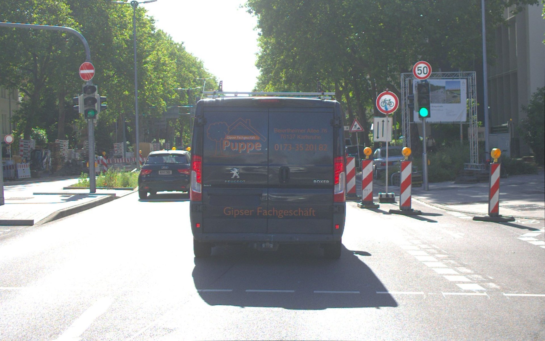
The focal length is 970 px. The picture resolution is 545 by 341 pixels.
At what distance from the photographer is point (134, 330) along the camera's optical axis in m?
8.32

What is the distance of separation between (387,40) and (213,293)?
133ft

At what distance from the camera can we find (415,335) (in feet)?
26.7

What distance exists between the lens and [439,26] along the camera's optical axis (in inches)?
1809

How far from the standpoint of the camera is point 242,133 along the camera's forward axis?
12.1 metres

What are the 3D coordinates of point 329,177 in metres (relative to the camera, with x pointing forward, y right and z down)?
(12.14, 0.74, 0.13)

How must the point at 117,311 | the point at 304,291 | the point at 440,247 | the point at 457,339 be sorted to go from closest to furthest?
the point at 457,339, the point at 117,311, the point at 304,291, the point at 440,247

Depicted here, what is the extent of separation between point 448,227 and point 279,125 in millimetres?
7474

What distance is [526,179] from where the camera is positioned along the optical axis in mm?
34575

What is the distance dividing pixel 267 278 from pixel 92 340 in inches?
149

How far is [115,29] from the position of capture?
7630cm

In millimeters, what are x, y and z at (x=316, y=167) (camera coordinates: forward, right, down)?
(12127, 577, 8)

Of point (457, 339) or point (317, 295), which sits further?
point (317, 295)

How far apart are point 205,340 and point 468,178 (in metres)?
27.4

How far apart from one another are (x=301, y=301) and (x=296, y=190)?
2507 millimetres

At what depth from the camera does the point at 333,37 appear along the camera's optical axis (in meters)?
48.2

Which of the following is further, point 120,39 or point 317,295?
point 120,39

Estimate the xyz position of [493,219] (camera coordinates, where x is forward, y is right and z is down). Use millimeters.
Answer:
(19939, 4567, 1067)

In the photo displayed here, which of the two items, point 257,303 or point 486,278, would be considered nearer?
point 257,303

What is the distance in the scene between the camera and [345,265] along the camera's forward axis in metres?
12.8

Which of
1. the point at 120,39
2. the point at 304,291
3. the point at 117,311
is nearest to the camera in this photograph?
the point at 117,311

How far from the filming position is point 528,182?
108ft

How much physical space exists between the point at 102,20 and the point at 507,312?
69.2 m
